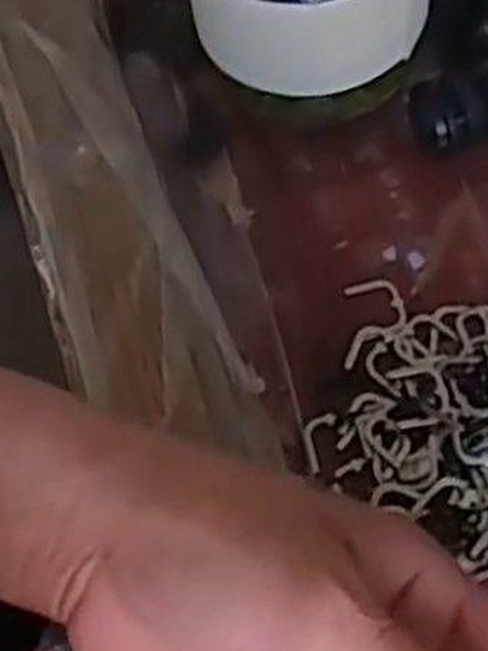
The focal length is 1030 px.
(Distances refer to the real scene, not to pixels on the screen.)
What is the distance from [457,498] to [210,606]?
10.9 centimetres

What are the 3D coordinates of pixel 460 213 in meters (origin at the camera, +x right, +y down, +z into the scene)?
(0.072, -0.037, 0.340)

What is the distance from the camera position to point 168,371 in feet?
1.003

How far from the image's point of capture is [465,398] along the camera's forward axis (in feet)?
1.003

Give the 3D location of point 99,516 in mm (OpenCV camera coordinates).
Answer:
(-31, 40, 222)

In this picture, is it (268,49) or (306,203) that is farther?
(306,203)

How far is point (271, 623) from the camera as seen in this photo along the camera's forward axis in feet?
0.677

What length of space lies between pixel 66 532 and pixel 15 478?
0.016 metres

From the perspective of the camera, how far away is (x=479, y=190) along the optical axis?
1.123 ft

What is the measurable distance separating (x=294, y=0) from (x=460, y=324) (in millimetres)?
111

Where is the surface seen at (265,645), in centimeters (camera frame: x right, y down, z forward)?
(0.4, 6.3, 20.9)

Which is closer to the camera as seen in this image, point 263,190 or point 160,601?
point 160,601

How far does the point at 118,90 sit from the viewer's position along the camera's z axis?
0.353 meters

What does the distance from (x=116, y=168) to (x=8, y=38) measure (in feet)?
0.255

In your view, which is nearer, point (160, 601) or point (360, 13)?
point (160, 601)

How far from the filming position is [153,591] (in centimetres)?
21.5

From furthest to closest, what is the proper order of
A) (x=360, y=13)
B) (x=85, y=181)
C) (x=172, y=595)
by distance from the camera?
(x=85, y=181)
(x=360, y=13)
(x=172, y=595)

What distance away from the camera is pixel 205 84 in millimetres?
364

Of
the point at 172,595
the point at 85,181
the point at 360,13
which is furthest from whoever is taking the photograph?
the point at 85,181

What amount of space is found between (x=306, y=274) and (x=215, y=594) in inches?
5.78

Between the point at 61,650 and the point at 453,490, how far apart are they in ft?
0.387

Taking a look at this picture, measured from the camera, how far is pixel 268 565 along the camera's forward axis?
20.5cm

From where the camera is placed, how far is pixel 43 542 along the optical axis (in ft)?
0.738
